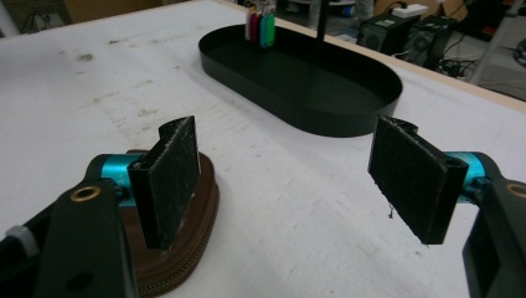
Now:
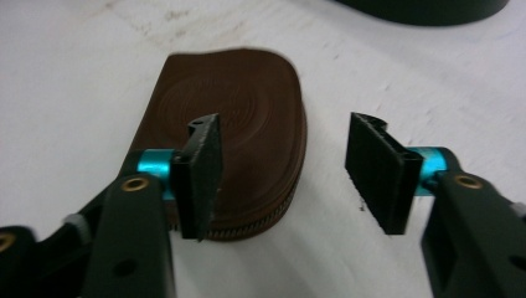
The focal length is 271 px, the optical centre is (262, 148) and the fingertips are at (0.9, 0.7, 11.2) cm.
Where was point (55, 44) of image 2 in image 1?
[44, 129]
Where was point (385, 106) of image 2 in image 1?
[283, 196]
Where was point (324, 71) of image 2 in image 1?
[246, 166]
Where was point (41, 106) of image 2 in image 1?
[20, 181]
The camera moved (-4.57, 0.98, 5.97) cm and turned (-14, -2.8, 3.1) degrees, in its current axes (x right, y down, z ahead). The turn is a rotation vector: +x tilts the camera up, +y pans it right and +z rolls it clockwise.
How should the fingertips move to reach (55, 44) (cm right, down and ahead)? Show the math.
In image 1: (44, 129)
Lens distortion: small
Corrected for the turn = (44, 129) rotated by (14, 2.8, -3.1) degrees = (54, 74)
Disparity in y = 74 - 44 = 30 px
Pixels from centre = 74 - 148 = -74 px
Depth = (focal length × move down - pixels from centre × move ahead) / disparity = (271 × 0.98 - (-74) × 5.97) / 30 = (265.58 - (-441.78)) / 30 = 707.36 / 30 = 23.6 cm
Right of the camera ≈ -18.3 cm
Down from the camera ≈ -9.2 cm
Offset = (right, down, depth) - fingertips = (-18.3, -9.2, 23.6) - (0.9, 0.7, 11.2) = (-19.2, -9.9, 12.4) cm
Between the fingers? no
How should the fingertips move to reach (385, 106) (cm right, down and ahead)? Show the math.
In image 1: (283, 196)
Lens distortion: small
Corrected for the turn = (283, 196) rotated by (14, 2.8, -3.1) degrees = (297, 128)
Disparity in x = 297 - 385 = -88 px
Pixels from centre = 297 - 262 = 35 px
Depth = (focal length × move right - pixels from centre × move ahead) / disparity = (271 × (-4.57) - 35 × 5.97) / (-88) = (-1238.47 - 208.95) / (-88) = -1447.42 / (-88) = 16.4 cm
Right of the camera = (x - centre x) × depth / focal length = (385 - 262) × 16.4 / 271 = 7.4 cm
Down from the camera = (y - centre y) × depth / focal length = (106 - 148) × 16.4 / 271 = -2.5 cm
Offset = (right, down, depth) - fingertips = (7.4, -2.5, 16.4) - (0.9, 0.7, 11.2) = (6.5, -3.2, 5.2) cm
Between the fingers? no
